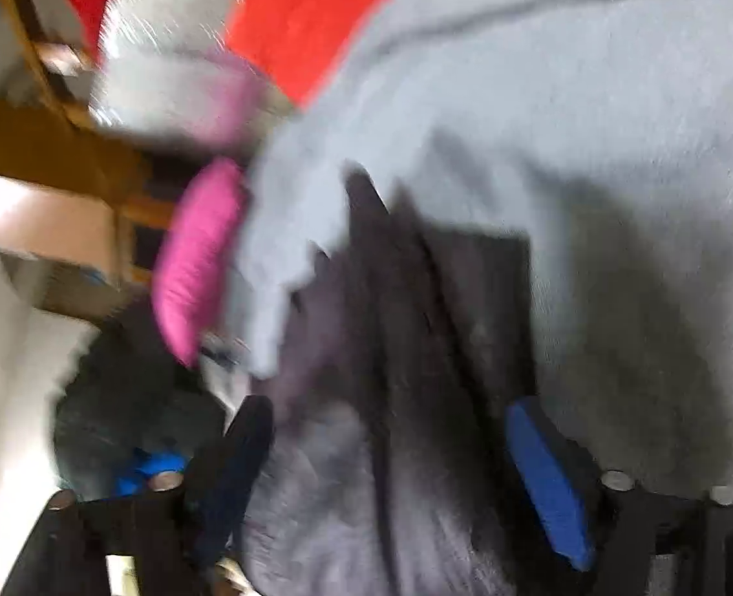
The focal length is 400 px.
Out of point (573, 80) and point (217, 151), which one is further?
point (217, 151)

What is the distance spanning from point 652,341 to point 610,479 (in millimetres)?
75

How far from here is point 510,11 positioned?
0.684ft

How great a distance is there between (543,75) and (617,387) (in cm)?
17.6

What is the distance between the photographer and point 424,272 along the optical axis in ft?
0.66

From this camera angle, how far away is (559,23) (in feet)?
0.57

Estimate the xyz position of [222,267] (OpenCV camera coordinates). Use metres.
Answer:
(-0.290, -0.061, 0.762)

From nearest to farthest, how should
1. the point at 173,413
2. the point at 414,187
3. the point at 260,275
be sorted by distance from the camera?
the point at 414,187 → the point at 260,275 → the point at 173,413

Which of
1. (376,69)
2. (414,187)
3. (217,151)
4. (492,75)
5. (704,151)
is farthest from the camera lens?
(217,151)

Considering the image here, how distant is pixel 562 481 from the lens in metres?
0.07

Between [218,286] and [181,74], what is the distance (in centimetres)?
56.7

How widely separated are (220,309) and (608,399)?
0.82 metres

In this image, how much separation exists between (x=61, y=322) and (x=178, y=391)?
3890 millimetres

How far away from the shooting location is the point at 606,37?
14.5cm

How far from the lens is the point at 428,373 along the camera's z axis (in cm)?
16.7

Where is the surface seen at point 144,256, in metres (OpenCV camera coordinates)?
(-0.719, -0.131, 1.134)

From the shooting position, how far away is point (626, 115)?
0.14 metres

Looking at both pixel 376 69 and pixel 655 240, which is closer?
pixel 655 240

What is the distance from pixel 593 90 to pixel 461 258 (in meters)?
0.11

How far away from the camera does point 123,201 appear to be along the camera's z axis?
93.8 centimetres

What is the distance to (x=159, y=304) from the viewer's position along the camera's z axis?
753mm

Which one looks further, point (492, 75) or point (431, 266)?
point (492, 75)

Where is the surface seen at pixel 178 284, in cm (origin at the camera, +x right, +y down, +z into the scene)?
(-37.2, -2.6, 72.0)
